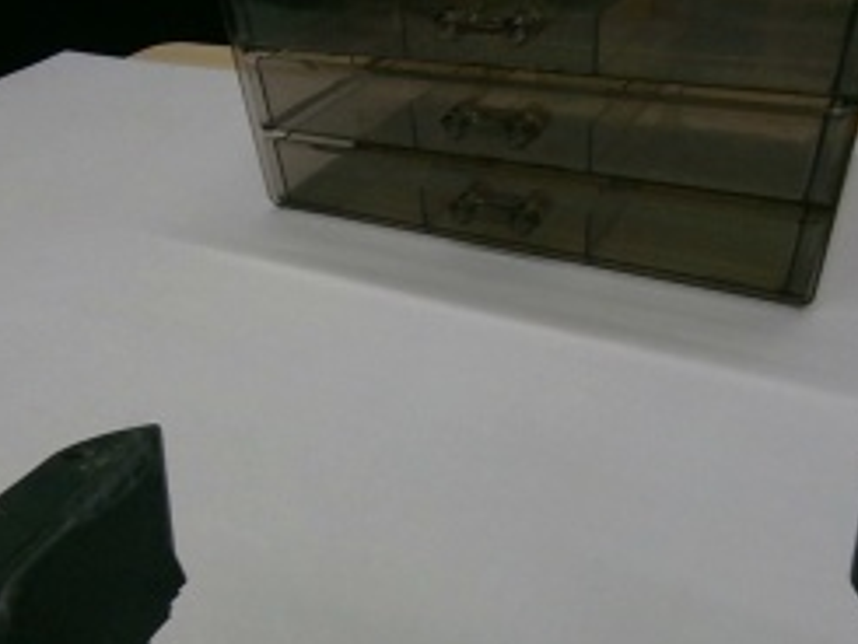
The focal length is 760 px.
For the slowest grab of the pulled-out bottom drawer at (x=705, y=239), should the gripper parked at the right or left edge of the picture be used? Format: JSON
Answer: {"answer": "left"}
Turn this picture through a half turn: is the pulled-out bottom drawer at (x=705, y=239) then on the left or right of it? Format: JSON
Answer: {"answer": "left"}
